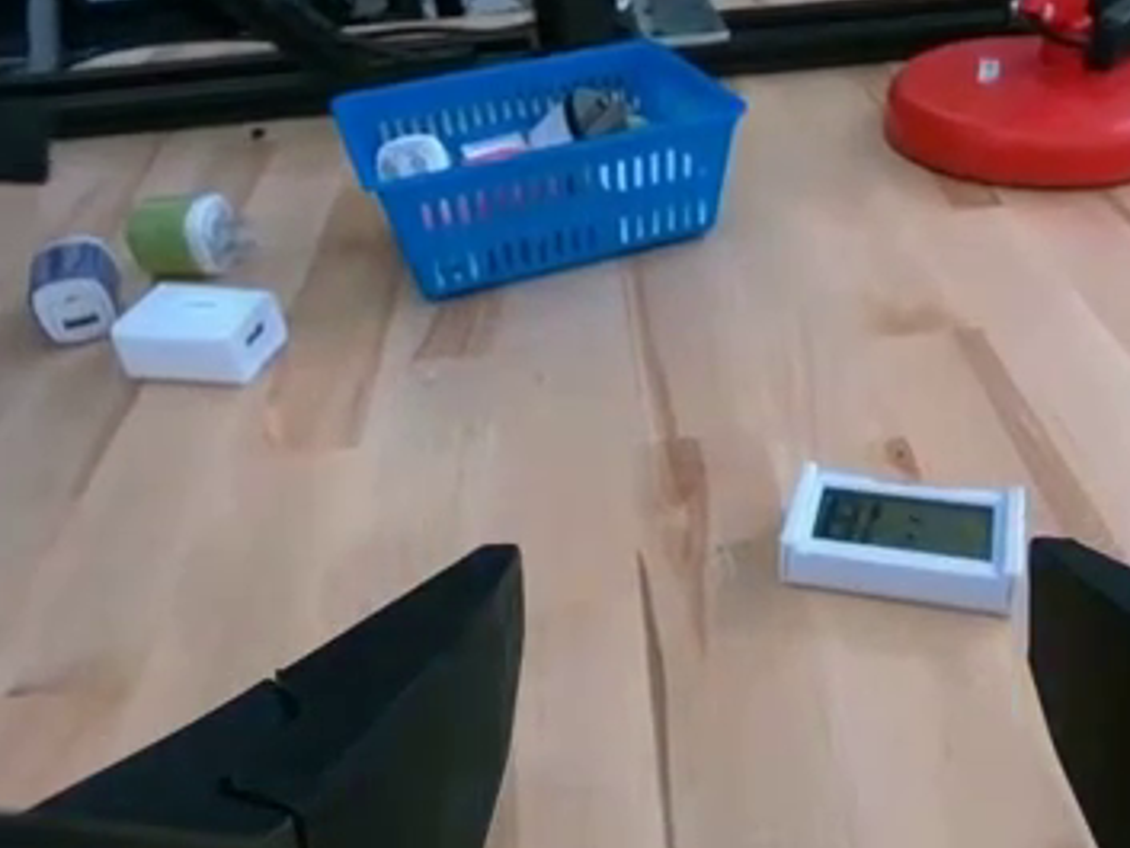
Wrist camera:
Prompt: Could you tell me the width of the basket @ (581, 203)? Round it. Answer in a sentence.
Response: I'd estimate 14 centimeters.

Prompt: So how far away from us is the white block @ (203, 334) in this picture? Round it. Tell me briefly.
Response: Depth: 37 centimeters.

